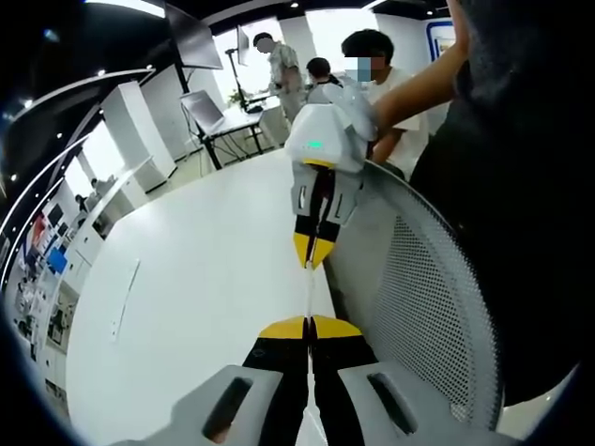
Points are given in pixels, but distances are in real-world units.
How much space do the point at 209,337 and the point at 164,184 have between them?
4.216 metres

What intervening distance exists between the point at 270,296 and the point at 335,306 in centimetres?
11.1

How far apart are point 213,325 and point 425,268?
34.4 cm

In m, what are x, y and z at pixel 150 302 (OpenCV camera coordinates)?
(-0.370, 0.198, 0.368)

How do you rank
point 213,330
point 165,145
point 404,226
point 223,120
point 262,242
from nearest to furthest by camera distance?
point 404,226
point 213,330
point 262,242
point 223,120
point 165,145

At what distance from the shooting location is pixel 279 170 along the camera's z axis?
0.640 metres

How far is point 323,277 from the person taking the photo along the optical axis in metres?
0.322

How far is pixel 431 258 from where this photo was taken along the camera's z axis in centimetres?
17.1

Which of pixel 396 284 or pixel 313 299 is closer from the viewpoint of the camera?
pixel 396 284

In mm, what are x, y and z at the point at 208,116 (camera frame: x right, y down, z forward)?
(-456, -538, 837)

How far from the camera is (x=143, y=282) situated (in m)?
0.426

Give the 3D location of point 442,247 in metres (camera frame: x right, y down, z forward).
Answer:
(0.138, 0.023, 0.152)

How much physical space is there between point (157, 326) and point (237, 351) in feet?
0.741

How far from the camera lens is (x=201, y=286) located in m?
0.373

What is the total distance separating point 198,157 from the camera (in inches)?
157.07

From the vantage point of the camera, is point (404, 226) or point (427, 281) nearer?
point (427, 281)

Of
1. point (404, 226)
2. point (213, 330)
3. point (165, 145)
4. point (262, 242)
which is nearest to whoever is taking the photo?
point (404, 226)

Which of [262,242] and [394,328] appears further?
[262,242]

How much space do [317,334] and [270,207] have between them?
43.7 centimetres

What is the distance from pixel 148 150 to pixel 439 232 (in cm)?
449.7

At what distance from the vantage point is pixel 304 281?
329 mm

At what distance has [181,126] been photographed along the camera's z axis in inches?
146.34

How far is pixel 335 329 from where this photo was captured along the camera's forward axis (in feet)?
0.282
